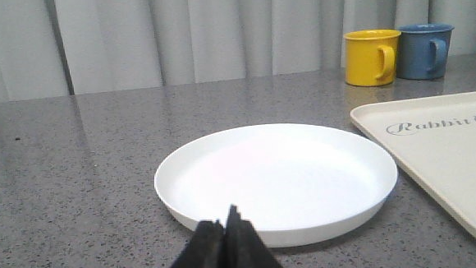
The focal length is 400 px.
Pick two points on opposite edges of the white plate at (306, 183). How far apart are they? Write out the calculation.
True size ~ 17.3 cm
Opposite edges: (154, 185), (393, 185)
Size in pixels = 393 - 154 = 239 px
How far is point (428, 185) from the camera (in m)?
0.29
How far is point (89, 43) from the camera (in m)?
0.67
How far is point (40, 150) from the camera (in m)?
0.47
